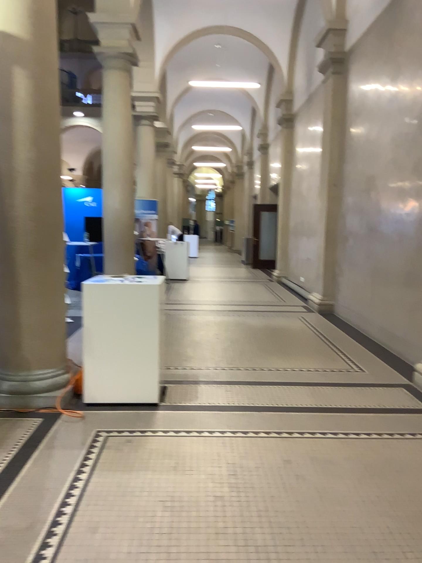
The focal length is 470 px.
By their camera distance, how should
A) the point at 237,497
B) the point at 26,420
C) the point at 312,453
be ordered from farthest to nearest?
the point at 26,420
the point at 312,453
the point at 237,497

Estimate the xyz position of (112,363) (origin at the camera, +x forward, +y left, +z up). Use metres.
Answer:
(3.71, 0.78, -0.70)

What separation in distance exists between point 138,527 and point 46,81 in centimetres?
314

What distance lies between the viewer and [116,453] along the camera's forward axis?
2961 mm

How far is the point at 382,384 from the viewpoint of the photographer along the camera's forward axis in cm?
431

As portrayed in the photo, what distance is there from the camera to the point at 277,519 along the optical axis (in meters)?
2.33

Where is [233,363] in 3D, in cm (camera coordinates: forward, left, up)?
(486, -24, -91)

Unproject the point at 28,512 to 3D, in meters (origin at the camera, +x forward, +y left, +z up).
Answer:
(2.32, 0.91, -1.18)

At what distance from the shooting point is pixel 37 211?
362 centimetres

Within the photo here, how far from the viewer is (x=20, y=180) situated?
11.6ft

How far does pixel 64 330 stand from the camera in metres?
3.93

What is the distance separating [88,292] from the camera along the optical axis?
3.67 meters

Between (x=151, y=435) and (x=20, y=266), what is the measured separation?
1.63m

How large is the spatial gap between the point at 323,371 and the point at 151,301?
6.59ft

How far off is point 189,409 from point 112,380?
66 centimetres

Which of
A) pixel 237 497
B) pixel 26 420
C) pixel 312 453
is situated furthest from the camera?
pixel 26 420

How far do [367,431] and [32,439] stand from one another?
90.8 inches

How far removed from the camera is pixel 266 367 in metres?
4.75

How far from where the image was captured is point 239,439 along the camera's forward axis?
10.5 ft

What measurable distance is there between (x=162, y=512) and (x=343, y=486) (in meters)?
1.02

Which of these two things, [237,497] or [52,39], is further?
[52,39]

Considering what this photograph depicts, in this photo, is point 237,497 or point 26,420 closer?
point 237,497
